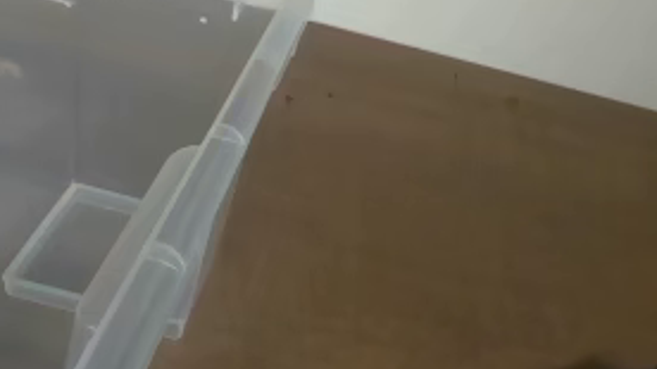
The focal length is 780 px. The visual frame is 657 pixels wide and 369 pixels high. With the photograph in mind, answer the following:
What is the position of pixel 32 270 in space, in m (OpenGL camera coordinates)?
(-0.125, -0.036, -0.337)

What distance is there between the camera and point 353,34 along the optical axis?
0.626 meters

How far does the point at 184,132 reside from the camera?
1.176 feet

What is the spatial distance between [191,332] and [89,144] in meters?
0.104

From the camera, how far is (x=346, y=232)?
41.2 centimetres

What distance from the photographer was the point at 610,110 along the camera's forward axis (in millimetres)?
622

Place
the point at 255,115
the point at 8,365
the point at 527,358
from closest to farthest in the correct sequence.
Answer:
the point at 255,115, the point at 8,365, the point at 527,358

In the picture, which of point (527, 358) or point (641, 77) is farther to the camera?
point (641, 77)

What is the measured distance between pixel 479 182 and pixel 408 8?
0.184 metres

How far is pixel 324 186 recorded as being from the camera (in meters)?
0.443

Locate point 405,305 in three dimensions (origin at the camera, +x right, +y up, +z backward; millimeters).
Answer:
(38, -58, -375)

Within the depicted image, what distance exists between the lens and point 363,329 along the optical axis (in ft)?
1.171

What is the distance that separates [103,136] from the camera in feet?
1.196

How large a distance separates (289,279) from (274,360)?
0.051 meters

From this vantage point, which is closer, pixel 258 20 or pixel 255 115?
pixel 255 115

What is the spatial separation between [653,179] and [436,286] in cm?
23.8

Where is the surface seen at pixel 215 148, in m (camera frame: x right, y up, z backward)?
(-0.029, 0.010, -0.201)

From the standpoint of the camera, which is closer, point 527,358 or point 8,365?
point 8,365

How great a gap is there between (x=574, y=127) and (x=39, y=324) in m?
0.415

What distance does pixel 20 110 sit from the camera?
361 millimetres

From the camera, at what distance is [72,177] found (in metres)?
0.379

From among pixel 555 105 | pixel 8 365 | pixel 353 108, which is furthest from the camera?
pixel 555 105

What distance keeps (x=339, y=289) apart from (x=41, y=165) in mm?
154
